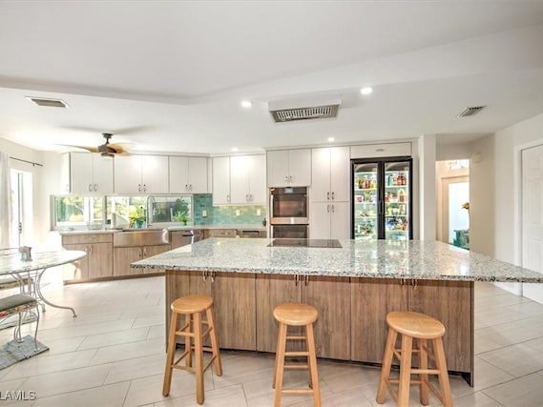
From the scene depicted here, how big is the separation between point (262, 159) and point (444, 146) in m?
3.40

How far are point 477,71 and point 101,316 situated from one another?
4358mm

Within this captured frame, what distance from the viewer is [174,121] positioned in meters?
3.04

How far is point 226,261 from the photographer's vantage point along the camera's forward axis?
174cm

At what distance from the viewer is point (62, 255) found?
2.86 meters

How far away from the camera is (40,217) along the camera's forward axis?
449 cm

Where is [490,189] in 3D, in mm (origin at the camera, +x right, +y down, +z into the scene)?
(3524, -232, 3945)

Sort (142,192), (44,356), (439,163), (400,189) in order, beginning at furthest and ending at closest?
(439,163)
(142,192)
(400,189)
(44,356)

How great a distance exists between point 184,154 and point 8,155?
2.43 meters

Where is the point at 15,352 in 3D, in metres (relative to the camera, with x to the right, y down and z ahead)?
(-2.23, 1.30, 2.20)

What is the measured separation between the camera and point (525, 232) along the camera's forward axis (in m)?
3.26

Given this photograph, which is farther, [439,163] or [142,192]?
[439,163]

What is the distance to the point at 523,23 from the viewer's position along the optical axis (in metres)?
1.70

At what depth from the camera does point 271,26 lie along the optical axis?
159 centimetres

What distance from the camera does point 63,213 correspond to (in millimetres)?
4718

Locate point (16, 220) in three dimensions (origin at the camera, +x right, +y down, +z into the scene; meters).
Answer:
(-4.11, 0.28, 4.06)

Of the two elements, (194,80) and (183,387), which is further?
(194,80)

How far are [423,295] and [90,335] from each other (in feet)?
9.99

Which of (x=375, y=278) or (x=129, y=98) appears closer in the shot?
(x=375, y=278)

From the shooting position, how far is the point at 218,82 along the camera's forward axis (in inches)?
89.6

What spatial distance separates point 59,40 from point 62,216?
4.14 metres

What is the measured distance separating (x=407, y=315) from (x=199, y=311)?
133 cm

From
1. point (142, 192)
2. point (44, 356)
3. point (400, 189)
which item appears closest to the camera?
point (44, 356)
